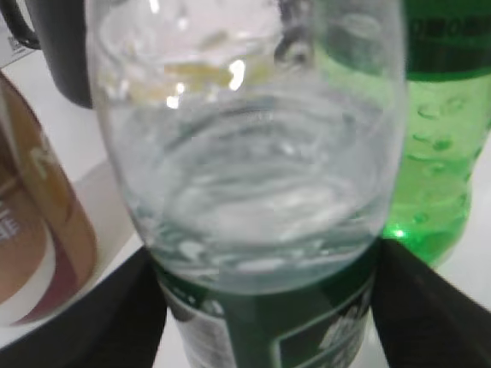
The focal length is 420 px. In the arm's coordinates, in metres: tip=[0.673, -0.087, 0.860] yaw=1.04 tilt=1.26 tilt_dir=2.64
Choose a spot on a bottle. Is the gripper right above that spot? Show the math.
Bottle: pixel (468, 44)
Spot straight below the gripper: (282, 340)
Error right in the image ≈ 0.051 m
Error up in the image ≈ 0.020 m
Image right, in the arm's axes = (cos(yaw), sin(yaw)) = (cos(1.04), sin(1.04)) = (0.506, 0.862)
Image up, in the arm's axes = (-sin(yaw), cos(yaw)) = (-0.862, 0.506)
Move = error right × image right + error up × image up = 0.051 × (0.506, 0.862) + 0.020 × (-0.862, 0.506) = (0.009, 0.054) m
Goal = tip + move = (0.673, -0.087) + (0.009, 0.054) = (0.682, -0.033) m
Distance to move = √(0.009² + 0.054²) = 0.055 m
Lined up (within 0.02 m)? 0.055 ≥ 0.02, so no
